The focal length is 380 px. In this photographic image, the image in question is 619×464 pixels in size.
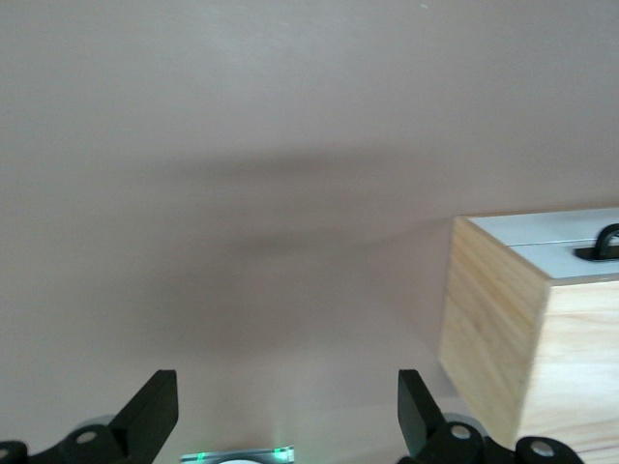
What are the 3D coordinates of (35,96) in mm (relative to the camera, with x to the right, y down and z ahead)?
(-318, -161, 427)

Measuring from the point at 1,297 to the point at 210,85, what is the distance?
0.412m

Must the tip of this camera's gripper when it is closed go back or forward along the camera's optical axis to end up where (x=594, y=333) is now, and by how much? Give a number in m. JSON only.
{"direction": "forward", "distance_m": 0.202}

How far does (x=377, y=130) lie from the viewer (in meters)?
0.479

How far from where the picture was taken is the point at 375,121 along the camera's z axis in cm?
47.5

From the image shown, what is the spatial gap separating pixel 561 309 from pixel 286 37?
408mm

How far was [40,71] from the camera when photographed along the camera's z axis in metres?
0.418

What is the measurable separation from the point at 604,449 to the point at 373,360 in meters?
0.304

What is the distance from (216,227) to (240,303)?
0.122 m

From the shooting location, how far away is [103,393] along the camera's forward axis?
1.938 ft

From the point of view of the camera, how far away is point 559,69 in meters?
0.471

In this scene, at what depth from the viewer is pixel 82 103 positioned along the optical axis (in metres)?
0.434

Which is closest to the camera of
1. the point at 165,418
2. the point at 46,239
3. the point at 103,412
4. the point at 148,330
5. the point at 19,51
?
the point at 165,418

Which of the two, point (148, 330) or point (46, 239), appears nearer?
point (46, 239)

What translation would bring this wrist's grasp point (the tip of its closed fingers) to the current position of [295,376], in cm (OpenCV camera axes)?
(-1.8, 16.8, 45.1)

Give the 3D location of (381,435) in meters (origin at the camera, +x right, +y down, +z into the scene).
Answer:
(0.127, 0.367, 0.686)

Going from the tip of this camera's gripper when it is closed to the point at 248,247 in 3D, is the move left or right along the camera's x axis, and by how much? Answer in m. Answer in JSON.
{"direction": "left", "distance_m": 0.079}

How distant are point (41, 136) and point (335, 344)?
48.9cm

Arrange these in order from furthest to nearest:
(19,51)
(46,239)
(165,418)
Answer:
(46,239)
(19,51)
(165,418)

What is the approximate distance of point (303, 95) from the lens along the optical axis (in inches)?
17.91

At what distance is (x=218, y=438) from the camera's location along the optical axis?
65.0cm

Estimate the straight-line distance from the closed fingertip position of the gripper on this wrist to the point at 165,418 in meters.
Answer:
0.051

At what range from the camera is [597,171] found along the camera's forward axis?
0.529 meters

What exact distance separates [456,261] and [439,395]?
27.3cm

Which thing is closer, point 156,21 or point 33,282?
point 156,21

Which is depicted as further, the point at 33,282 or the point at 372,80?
the point at 33,282

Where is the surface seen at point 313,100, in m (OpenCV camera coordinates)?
(0.002, -0.167, 0.458)
